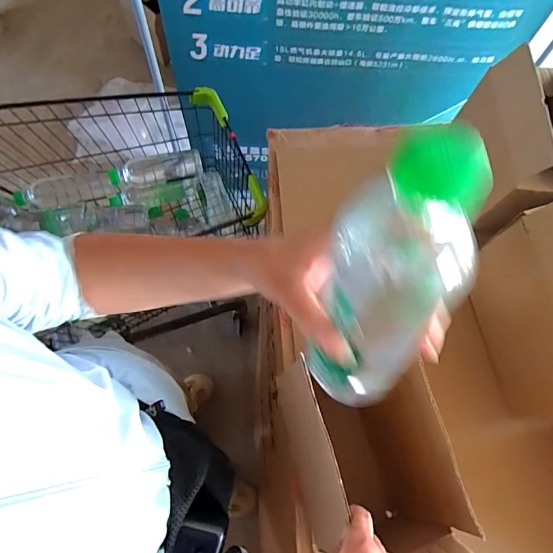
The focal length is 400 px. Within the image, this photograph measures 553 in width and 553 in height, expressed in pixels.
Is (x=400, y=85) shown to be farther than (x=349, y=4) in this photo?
Yes

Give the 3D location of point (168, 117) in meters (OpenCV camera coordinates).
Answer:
(-0.223, -0.329, 0.835)

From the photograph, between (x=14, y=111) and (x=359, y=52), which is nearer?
(x=14, y=111)

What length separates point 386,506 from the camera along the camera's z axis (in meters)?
0.49

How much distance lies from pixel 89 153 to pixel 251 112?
404 mm

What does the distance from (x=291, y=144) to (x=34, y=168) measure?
558 mm

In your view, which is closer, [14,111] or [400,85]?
[14,111]

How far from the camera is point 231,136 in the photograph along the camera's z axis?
76.3cm

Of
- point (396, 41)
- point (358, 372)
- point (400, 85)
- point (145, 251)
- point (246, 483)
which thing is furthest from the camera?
point (246, 483)

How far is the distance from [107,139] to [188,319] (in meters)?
0.49

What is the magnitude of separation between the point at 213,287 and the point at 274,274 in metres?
0.08

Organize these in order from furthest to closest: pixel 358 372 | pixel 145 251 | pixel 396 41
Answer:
pixel 396 41 → pixel 145 251 → pixel 358 372

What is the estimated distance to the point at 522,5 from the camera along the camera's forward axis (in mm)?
777

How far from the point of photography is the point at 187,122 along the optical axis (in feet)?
2.83

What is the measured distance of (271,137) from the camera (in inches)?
27.11

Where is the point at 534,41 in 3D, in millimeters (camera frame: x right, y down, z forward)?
(538, -489, 842)

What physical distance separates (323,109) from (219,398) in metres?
0.87

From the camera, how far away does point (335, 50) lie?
2.875 feet

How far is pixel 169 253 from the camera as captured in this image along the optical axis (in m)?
0.33

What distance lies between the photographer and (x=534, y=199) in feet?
1.71

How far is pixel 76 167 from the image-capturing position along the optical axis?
2.863ft

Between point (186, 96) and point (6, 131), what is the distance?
33.9 cm

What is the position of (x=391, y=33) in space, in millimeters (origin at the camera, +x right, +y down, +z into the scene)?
(238, -501, 835)
